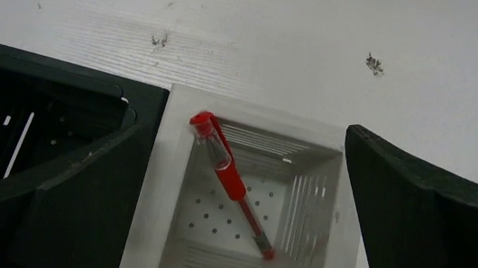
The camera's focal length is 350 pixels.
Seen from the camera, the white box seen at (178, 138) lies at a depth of 16.4 centimeters.
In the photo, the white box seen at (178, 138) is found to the left of the gripper.
